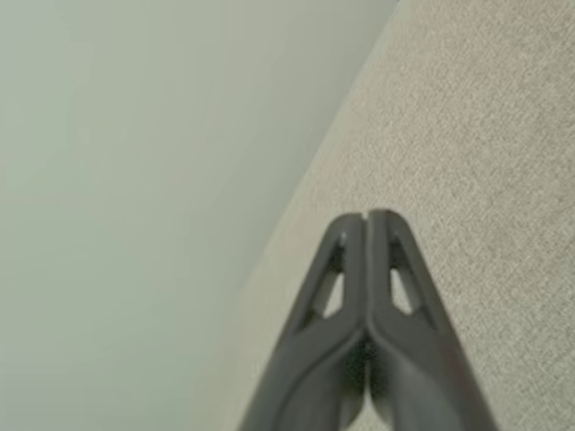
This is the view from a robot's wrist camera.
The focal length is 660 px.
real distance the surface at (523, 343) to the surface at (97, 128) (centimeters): 72
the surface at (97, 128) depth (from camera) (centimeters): 85
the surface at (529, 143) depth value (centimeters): 24
